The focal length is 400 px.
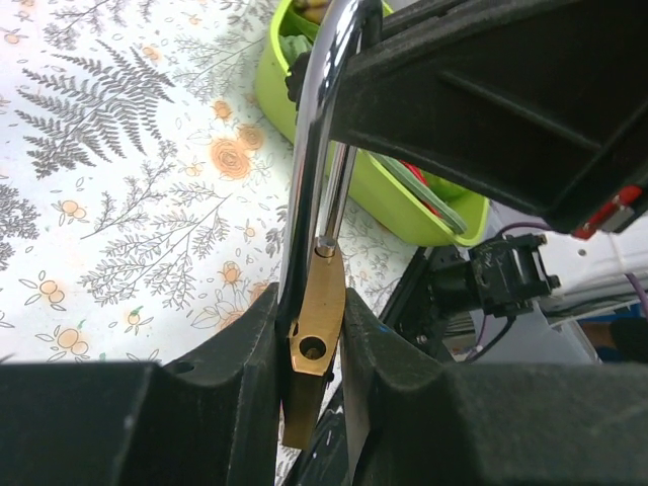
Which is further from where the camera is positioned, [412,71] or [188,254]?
[188,254]

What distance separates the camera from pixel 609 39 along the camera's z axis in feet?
0.314

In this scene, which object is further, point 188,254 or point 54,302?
point 188,254

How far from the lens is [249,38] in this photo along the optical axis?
0.465 meters

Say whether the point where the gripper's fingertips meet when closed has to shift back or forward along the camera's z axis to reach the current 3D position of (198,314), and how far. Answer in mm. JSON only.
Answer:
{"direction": "forward", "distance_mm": 173}

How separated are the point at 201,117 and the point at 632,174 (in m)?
0.360

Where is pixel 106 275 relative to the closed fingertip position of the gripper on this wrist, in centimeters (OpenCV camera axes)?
(-15.1, 0.3, 13.8)

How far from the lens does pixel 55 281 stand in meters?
0.266

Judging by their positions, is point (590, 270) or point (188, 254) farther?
point (590, 270)

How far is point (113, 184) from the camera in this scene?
312 mm

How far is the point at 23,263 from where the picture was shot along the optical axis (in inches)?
10.16

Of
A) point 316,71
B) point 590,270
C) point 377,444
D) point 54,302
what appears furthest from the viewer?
point 590,270

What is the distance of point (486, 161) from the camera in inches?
4.56

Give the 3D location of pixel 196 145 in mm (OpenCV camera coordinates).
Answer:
(-112, -95, 372)

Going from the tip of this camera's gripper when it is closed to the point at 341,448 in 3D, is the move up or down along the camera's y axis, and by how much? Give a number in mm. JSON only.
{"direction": "down", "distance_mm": 169}

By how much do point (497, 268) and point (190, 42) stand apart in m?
0.404

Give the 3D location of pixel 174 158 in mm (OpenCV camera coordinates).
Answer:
(-126, -79, 353)

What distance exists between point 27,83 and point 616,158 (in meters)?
0.366

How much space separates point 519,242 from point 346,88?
390 millimetres

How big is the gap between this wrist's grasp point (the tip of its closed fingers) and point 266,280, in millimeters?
229

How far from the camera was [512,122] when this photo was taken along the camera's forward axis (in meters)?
0.108

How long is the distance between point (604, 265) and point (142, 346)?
0.421 m

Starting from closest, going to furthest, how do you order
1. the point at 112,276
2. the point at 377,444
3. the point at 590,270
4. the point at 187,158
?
1. the point at 377,444
2. the point at 112,276
3. the point at 187,158
4. the point at 590,270

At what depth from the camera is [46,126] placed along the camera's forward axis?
0.963 ft

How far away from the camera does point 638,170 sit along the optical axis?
0.326 ft

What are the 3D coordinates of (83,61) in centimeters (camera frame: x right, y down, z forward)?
(-19.4, -15.5, 32.8)

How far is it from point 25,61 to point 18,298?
0.184 metres
